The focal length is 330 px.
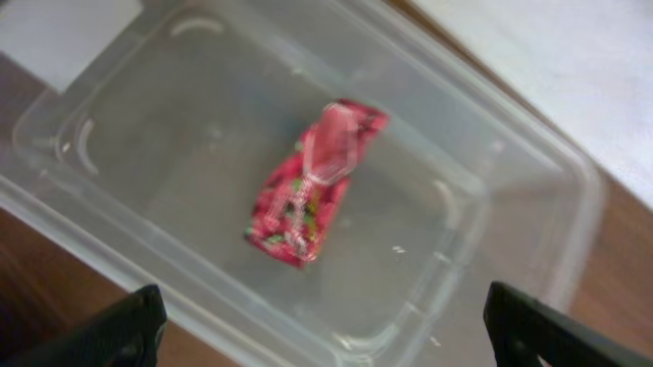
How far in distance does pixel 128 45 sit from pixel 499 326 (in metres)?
0.285

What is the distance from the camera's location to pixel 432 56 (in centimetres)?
19.0

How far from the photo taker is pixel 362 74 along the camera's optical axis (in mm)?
247

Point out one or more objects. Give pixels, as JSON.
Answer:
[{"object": "clear tub", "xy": [490, 204]}]

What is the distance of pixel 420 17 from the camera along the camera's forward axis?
31.3cm

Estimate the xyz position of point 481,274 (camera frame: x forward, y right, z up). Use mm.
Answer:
(279, 130, -77)

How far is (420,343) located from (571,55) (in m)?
0.256

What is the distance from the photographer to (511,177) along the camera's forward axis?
0.779 feet

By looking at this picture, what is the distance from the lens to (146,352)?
86 mm

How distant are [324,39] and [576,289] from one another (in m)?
0.305

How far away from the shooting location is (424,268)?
0.266 meters

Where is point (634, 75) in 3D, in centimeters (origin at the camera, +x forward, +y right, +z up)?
(24.3, 22.6, 8.0)

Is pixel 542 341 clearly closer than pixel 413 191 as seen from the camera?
Yes

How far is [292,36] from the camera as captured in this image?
0.262 m

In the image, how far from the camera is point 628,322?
0.972 feet

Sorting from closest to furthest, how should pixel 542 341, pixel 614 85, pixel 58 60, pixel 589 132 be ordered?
pixel 542 341, pixel 58 60, pixel 614 85, pixel 589 132

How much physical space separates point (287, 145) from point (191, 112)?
0.250 feet

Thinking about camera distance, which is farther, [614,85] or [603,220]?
[603,220]
